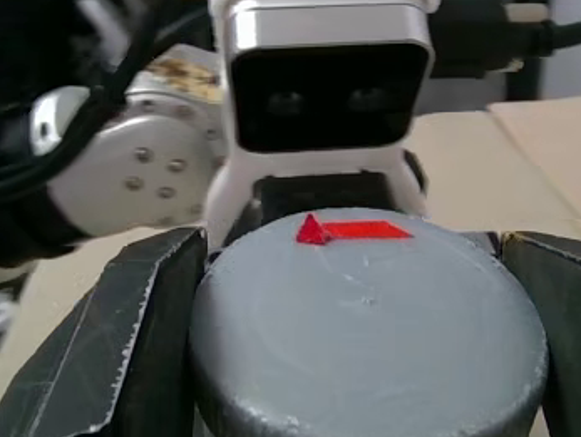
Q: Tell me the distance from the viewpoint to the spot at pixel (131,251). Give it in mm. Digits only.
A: 84
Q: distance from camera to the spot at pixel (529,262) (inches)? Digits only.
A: 3.7
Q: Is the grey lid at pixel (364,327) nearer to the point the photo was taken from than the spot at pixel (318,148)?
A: yes
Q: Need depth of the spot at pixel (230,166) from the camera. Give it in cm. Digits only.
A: 17.1
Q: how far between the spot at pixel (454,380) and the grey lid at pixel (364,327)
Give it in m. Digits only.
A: 0.013
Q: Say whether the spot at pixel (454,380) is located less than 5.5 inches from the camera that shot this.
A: yes
